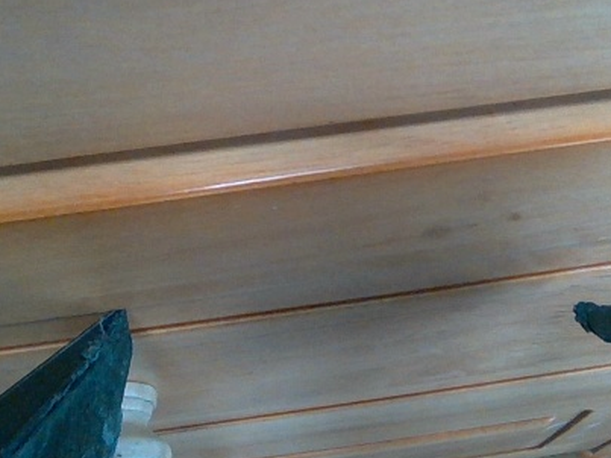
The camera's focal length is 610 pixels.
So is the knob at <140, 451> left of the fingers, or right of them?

Easy: left.

